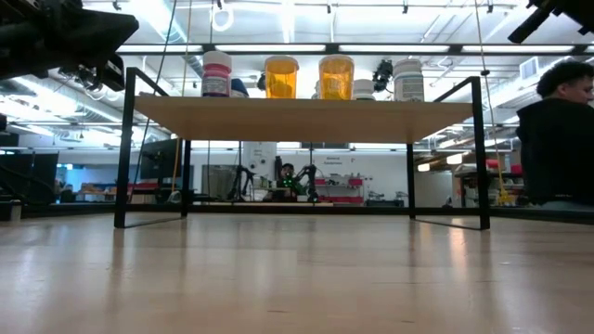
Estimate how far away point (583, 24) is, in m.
0.398
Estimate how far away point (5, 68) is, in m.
0.362
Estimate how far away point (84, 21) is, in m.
0.356
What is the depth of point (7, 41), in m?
0.346
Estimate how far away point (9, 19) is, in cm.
29.7
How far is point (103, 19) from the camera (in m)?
0.356
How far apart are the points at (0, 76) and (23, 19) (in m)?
0.125
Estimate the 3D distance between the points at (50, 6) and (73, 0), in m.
0.075
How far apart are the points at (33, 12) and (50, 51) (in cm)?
4.1
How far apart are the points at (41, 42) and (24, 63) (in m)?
0.041
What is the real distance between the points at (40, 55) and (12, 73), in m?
0.055
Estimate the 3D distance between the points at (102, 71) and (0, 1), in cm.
15.5
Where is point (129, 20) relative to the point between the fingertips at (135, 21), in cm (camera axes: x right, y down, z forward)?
-0.3, 0.3, -0.8
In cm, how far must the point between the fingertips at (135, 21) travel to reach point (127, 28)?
1.3
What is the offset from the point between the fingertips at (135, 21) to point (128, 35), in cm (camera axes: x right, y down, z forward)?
-1.1, 1.5, 0.5
